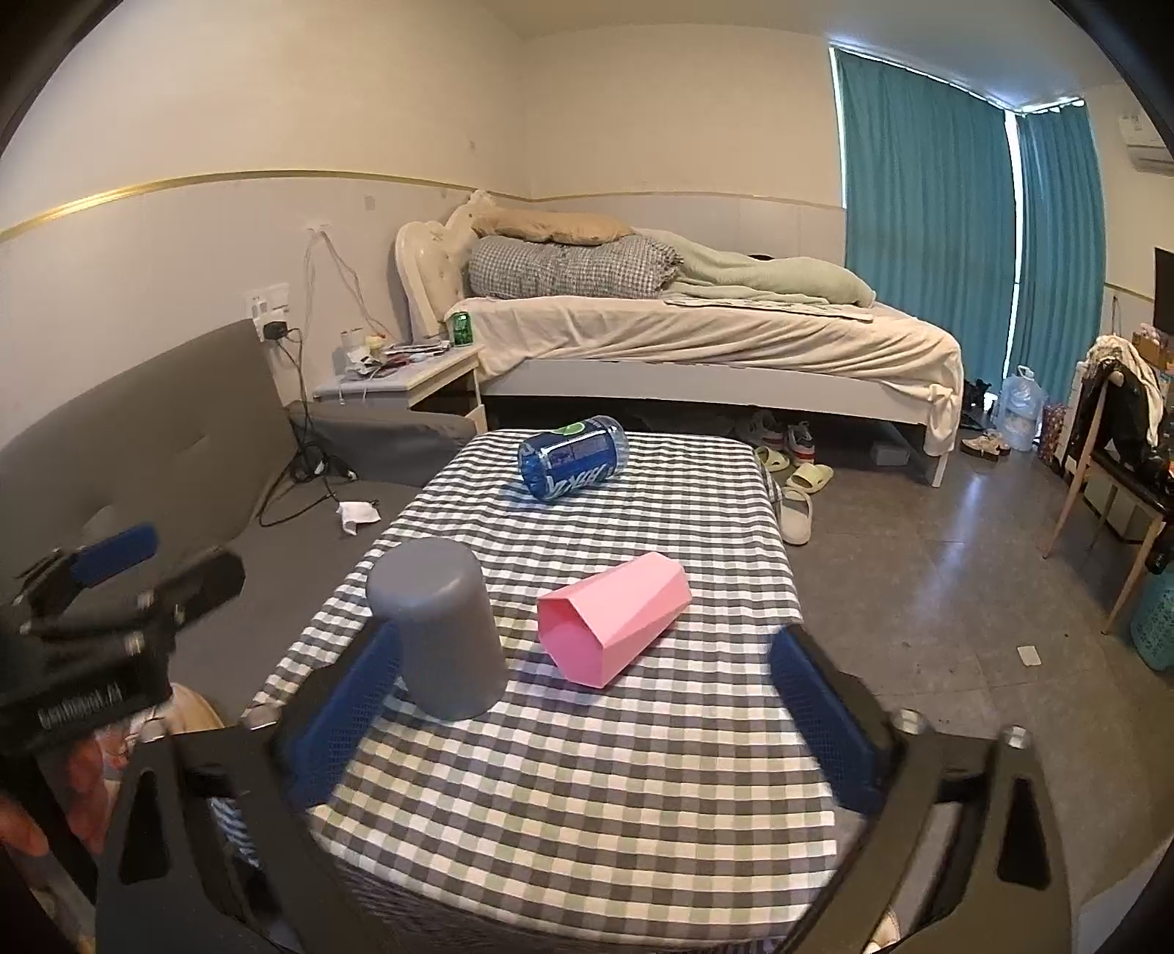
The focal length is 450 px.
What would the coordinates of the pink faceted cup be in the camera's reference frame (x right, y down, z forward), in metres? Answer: (0.015, 0.072, 0.255)
